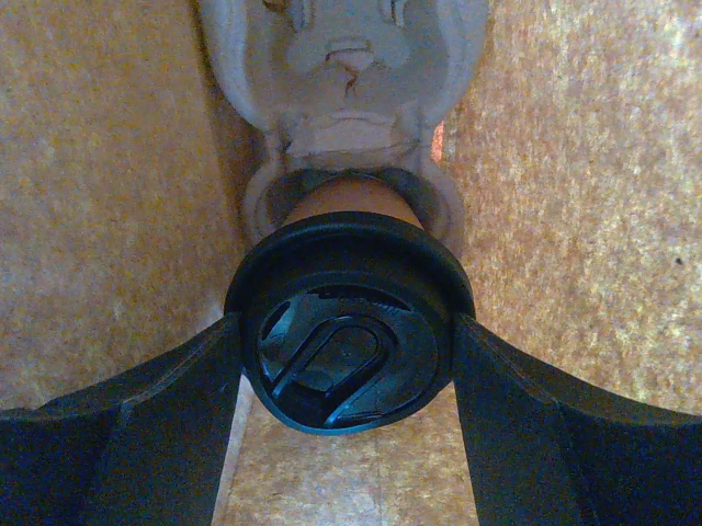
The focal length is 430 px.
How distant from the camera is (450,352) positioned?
137mm

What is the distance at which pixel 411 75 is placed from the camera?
195 millimetres

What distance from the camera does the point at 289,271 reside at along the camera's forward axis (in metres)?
0.134

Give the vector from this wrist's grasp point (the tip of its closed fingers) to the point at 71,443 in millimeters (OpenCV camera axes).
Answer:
(-19, -6, -118)

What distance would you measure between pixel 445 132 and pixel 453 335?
12.3 cm

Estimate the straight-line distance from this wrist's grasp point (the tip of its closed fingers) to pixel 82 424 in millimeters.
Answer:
118

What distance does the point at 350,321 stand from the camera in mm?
131

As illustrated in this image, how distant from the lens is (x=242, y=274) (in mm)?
142

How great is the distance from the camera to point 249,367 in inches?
5.35

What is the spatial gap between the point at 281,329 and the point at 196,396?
0.039 m

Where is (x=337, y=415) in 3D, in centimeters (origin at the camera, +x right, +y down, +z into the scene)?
(-0.4, 4.7, 13.6)

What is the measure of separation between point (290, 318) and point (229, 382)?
1.03 inches

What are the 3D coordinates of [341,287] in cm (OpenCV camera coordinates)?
(-0.3, 0.6, 13.0)

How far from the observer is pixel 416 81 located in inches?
7.69

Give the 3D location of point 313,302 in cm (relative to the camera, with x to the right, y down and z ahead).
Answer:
(-1.2, 1.1, 13.1)

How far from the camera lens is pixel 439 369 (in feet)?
0.456

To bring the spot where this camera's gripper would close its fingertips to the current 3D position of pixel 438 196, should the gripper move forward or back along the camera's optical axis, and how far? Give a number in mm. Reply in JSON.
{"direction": "forward", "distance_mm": 62}

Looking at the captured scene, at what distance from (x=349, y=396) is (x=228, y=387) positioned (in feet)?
0.121

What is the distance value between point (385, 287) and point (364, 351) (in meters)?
0.024

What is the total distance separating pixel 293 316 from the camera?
0.439ft

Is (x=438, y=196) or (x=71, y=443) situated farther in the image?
(x=438, y=196)
